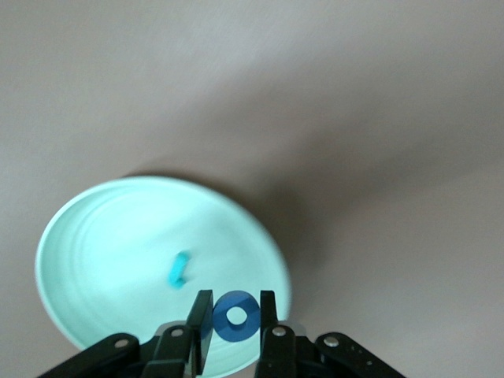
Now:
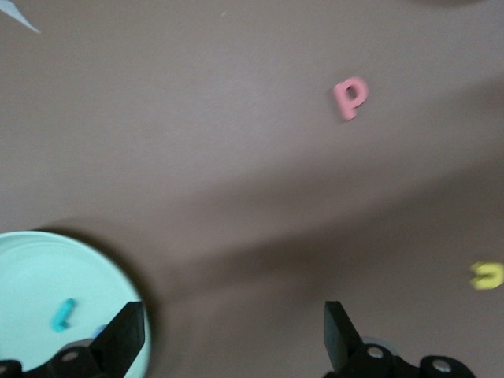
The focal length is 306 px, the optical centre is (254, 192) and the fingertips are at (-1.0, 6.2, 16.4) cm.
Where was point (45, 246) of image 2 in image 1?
[142, 194]
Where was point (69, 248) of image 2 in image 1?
[169, 191]
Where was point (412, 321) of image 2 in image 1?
out of view
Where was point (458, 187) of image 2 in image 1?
out of view
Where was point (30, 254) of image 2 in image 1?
[127, 207]
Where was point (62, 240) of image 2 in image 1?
[158, 185]
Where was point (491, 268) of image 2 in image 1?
out of view
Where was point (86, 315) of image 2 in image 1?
[203, 264]
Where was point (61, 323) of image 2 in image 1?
[179, 279]
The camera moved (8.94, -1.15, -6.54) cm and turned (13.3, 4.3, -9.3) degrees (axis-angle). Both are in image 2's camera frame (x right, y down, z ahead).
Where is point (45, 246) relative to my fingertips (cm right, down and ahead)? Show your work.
In image 1: (142, 194)
Lens distortion: small
With the camera's turn undone = (142, 194) rotated by (-13.3, -4.3, 9.3) degrees = (108, 246)
Disparity in x = 108 − 45 = 63 px
Pixels from centre = 108 − 254 = -146 px
Depth = (focal length × move right − pixels from centre × move ahead) ÷ disparity = (306 × 8.94 − (-146) × (-6.54)) ÷ 63 = (2735.64 − 954.84) ÷ 63 = 1780.8 ÷ 63 = 28.3 cm
Right of the camera ≈ -19.6 cm
Down from the camera ≈ 5.0 cm
Offset = (right, down, depth) − fingertips = (-19.6, 5.0, 28.3) − (-1.0, 6.2, 16.4) = (-18.6, -1.2, 11.9) cm
Between the fingers? no
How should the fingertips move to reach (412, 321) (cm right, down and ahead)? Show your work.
In image 1: out of view, so can't triangulate
Depth by eye ≈ 29.7 cm
Right of the camera ≈ 15.5 cm
Down from the camera ≈ 12.7 cm
Offset = (right, down, depth) − fingertips = (15.5, 12.7, 29.7) − (-1.0, 6.2, 16.4) = (16.5, 6.5, 13.3) cm
Between the fingers? no
